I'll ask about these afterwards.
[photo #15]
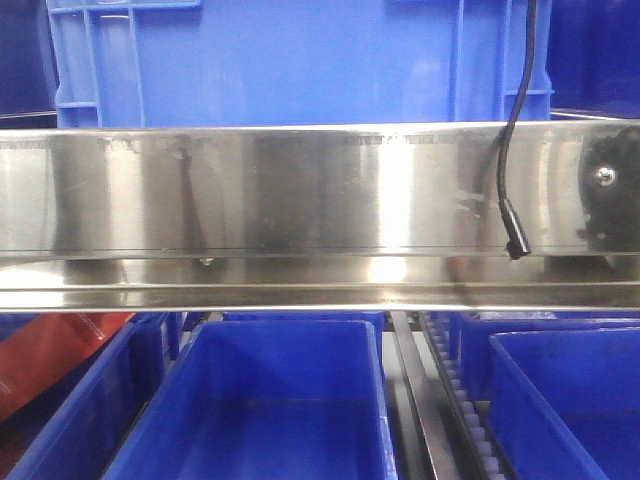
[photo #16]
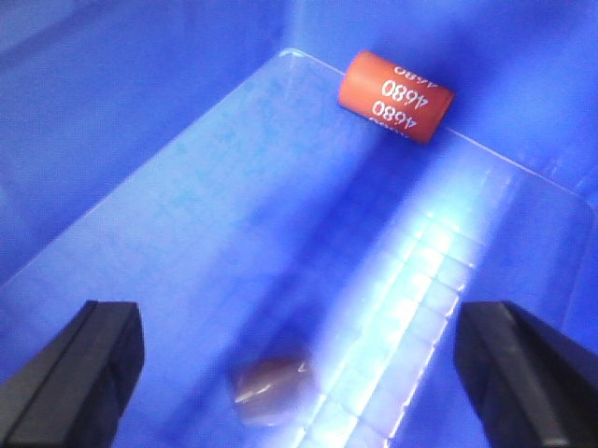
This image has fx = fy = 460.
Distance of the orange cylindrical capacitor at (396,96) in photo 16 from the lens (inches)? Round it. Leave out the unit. 13
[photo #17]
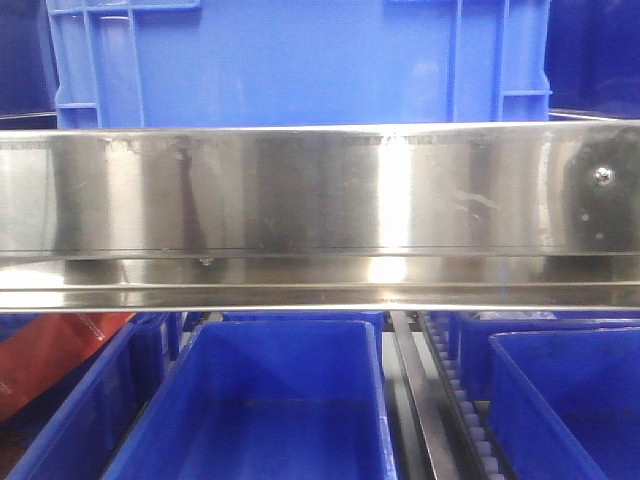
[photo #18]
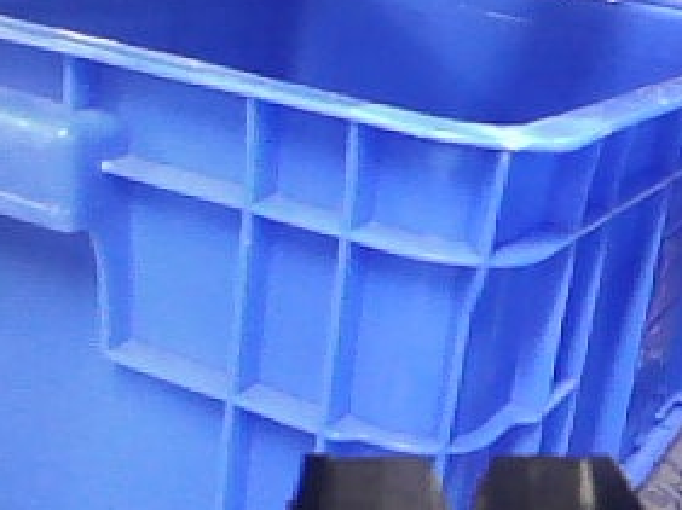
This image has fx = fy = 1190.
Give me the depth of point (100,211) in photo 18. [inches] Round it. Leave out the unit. 12
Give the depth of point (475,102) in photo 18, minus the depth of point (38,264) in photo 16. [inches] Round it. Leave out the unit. 16
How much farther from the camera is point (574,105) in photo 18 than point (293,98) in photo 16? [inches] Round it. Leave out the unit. 10
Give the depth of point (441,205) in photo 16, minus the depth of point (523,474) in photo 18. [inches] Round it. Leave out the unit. 10
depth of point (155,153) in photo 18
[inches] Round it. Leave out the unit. 12
